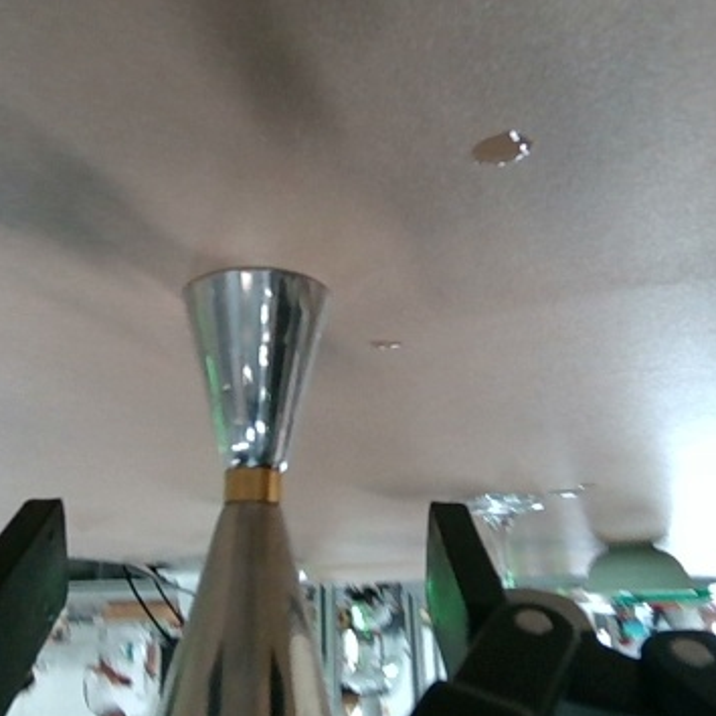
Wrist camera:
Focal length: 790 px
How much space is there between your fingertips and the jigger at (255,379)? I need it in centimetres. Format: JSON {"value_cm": 5.3}
